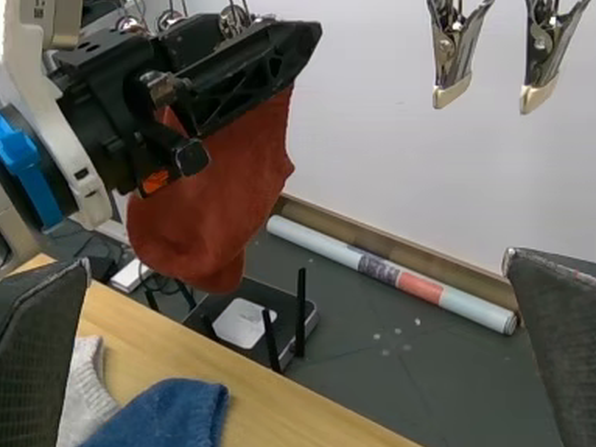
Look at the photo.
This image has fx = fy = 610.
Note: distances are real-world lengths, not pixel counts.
As the crow flies, the spot at (495, 302) to the spot at (33, 49) is 1.160 m.
The photo places the spot at (495, 302) at a depth of 1.229 m.
The distance of the spot at (450, 315) from the spot at (231, 391) is about 0.916 m.
The distance between the lens and the spot at (231, 391) is 0.378 m.
